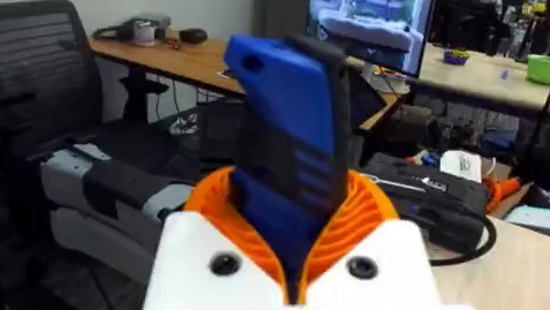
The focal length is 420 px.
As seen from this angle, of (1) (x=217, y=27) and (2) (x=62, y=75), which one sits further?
(1) (x=217, y=27)

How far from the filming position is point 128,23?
6.406ft

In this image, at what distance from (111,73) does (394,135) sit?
166.0 centimetres

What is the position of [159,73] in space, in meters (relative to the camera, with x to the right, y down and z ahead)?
(-0.446, -0.317, 1.629)

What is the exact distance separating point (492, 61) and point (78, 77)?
2.170m

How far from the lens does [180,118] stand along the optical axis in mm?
2687

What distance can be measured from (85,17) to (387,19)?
1458 mm

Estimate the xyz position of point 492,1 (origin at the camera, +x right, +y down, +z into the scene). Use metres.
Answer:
(1.900, -1.339, 3.624)

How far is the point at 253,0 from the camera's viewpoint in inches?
114.58

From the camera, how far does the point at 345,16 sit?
143.3 centimetres

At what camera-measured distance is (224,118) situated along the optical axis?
1.059m

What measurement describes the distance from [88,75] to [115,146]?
35.6cm

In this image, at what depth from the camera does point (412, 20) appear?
1.226m

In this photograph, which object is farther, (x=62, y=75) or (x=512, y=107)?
(x=512, y=107)

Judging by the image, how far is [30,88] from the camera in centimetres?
156.3

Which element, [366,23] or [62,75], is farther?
[62,75]

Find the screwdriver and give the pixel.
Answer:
(286,152)

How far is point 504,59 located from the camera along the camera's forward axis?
244.8cm
